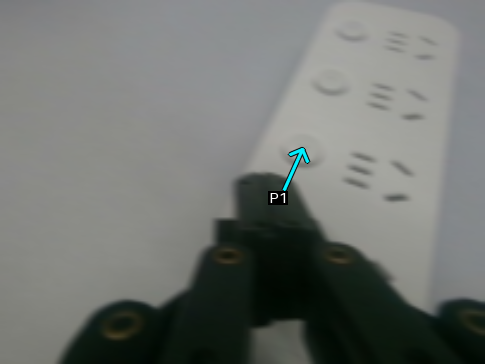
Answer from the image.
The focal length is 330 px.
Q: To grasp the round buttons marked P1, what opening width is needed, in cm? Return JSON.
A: {"result_cm": 1.5}
